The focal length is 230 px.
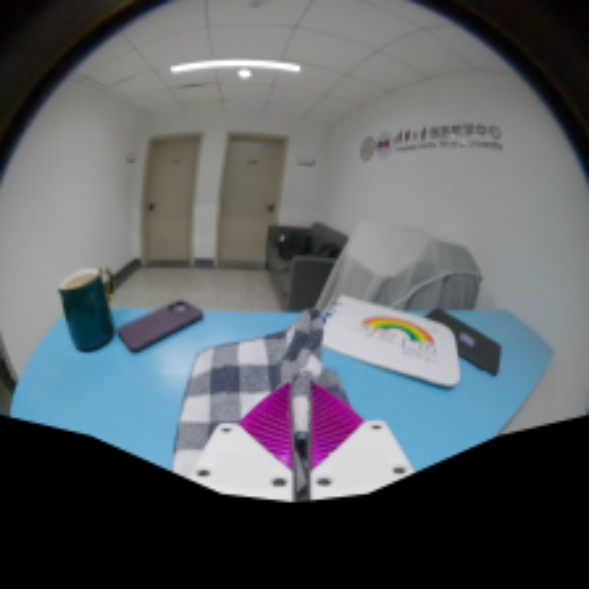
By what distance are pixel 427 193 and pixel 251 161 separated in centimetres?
275.1

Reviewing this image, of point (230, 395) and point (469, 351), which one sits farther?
point (469, 351)

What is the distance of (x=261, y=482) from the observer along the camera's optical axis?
0.193 feet

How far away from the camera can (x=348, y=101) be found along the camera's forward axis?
2.011 metres

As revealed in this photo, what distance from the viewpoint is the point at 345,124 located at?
2.495m

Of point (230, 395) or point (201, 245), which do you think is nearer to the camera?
point (230, 395)

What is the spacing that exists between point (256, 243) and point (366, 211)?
2.013m

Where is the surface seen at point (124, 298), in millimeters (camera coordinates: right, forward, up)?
(-2030, 2189, -54)

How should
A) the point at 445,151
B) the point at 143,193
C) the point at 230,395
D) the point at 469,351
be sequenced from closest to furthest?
the point at 230,395
the point at 469,351
the point at 445,151
the point at 143,193

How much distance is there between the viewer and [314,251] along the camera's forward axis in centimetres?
288.4

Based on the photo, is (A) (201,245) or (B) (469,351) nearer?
(B) (469,351)

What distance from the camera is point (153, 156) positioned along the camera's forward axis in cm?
265.8

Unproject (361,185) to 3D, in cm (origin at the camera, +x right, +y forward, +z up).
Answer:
(72.6, 224.2, 118.3)

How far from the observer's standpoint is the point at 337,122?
8.911ft

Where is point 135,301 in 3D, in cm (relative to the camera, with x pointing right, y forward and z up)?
(-183.3, 217.9, -8.2)

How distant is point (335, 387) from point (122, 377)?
295mm

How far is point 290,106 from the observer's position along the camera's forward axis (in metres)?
2.426

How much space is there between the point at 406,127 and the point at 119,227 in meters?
3.683

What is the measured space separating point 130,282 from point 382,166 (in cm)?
339.1

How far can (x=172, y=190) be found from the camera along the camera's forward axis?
9.841ft

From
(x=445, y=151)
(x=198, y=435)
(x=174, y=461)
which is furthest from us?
(x=445, y=151)

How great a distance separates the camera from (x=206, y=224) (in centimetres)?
323.8

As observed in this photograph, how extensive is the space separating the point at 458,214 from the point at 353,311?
117.8 centimetres
